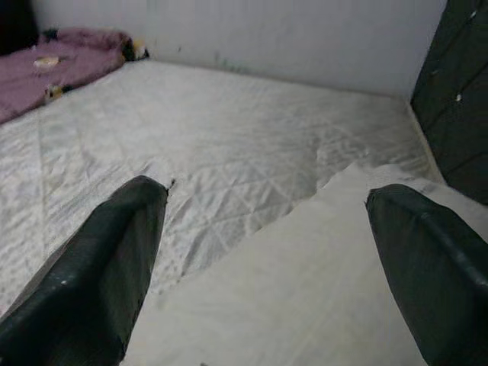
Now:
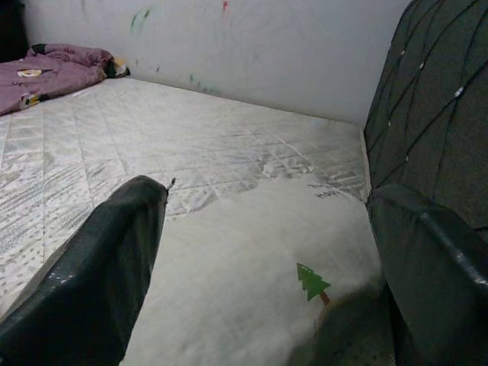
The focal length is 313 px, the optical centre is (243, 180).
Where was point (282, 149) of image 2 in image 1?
[330, 132]
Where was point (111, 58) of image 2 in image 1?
[129, 39]
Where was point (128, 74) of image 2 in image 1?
[147, 56]
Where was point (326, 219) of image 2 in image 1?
hidden
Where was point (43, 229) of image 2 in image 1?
hidden
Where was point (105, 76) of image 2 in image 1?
[124, 60]
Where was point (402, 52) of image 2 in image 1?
[473, 13]
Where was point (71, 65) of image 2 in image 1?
[88, 51]
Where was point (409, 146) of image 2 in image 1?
out of view
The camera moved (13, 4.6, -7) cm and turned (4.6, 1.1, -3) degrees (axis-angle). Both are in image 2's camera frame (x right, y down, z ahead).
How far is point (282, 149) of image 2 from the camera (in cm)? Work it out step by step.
In image 1: (330, 132)
Lens distortion: small
Corrected for the turn = (330, 132) rotated by (-4.6, -1.1, 3) degrees = (325, 162)
Disparity in x = 325 - 282 = 43 px
Pixels from centre = 325 - 243 = 82 px
Depth = (focal length · move right - pixels from centre · move ahead) / disparity = (313 · 13 - 82 · (-7)) / 43 = (4069 - (-574)) / 43 = 4643 / 43 = 108.0 cm
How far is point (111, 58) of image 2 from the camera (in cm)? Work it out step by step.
In image 1: (129, 39)
Lens distortion: small
Corrected for the turn = (129, 39) rotated by (-4.6, -1.1, 3) degrees = (133, 62)
Disparity in x = 133 - 111 = 22 px
Pixels from centre = 133 - 243 = -110 px
Depth = (focal length · move right - pixels from centre · move ahead) / disparity = (313 · 13 - (-110) · (-7)) / 22 = (4069 - 770) / 22 = 3299 / 22 = 150.0 cm
